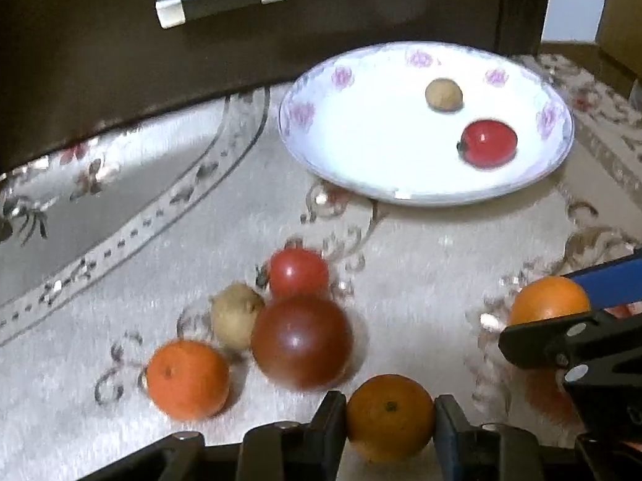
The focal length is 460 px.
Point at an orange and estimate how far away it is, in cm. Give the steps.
Location: (390, 415)
Opposite edges: (390, 374), (390, 462)
Apparent size = 462 - 374 = 88 px
True size ~ 2.8 cm
Distance = focal length * true size / apparent size = 460 * 2.8 / 88 = 14.6 cm
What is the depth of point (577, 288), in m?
0.171
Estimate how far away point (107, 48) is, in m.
0.250
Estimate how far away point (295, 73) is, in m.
0.327
